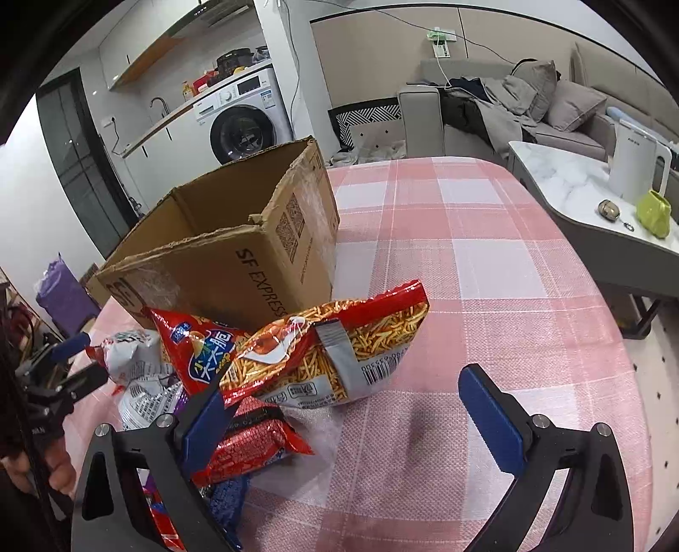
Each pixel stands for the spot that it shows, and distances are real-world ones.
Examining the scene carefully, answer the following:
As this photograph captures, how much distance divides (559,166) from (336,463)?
0.931 metres

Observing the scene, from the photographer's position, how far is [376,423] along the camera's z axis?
0.144m

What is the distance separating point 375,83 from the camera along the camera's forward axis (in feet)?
4.805

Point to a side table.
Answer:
(565, 187)

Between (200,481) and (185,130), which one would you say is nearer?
(200,481)

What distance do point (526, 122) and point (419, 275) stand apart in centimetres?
138.9

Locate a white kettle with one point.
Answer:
(637, 166)

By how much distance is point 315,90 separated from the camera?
4.470 ft

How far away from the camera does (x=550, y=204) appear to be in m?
0.417

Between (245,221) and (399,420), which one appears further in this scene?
(245,221)

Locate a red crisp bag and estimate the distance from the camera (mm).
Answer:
[200, 344], 138 mm

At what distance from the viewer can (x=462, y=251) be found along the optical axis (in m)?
0.233

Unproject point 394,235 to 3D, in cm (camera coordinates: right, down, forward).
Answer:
(4.5, -6.2, 27.2)

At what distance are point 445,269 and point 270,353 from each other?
0.572 feet

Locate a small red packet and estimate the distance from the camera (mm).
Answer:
(251, 446), 108 mm

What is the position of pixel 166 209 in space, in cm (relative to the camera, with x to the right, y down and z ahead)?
(-23.3, -10.6, 25.5)

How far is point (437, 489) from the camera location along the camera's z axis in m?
0.108

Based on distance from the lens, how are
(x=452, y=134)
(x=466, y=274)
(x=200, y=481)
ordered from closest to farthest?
1. (x=200, y=481)
2. (x=466, y=274)
3. (x=452, y=134)

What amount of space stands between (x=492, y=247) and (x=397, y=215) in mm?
118

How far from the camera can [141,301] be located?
17.2 centimetres

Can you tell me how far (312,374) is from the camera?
0.103 meters
